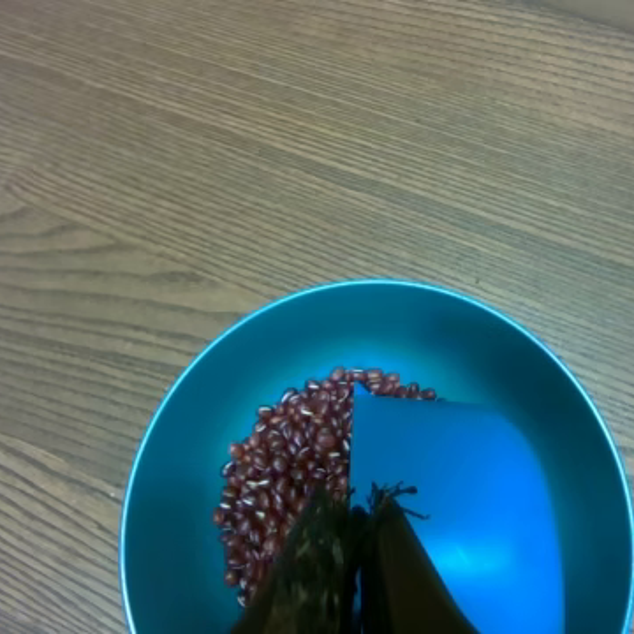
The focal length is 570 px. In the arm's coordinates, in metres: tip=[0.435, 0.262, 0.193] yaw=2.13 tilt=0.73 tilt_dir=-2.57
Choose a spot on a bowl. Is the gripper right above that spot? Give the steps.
Bowl: at (412, 328)
Spot straight below the gripper: (371, 501)
Offset right in the image ~ 0.017 m
Offset up in the image ~ 0.068 m
Image right, in the arm's axes = (cos(yaw), sin(yaw)) = (cos(2.13), sin(2.13)) = (-0.531, 0.848)
Image up, in the arm's axes = (-sin(yaw), cos(yaw)) = (-0.848, -0.531)
Move = offset right * image right + offset up * image up = 0.017 * (-0.531, 0.848) + 0.068 * (-0.848, -0.531) = (-0.067, -0.022) m
Goal = tip + move = (0.435, 0.262) + (-0.067, -0.022) = (0.368, 0.240) m
Distance to move = sqrt((-0.067)**2 + (-0.022)**2) = 0.071 m
Lined up (within 0.02 m)? 0.071 >= 0.02, so no
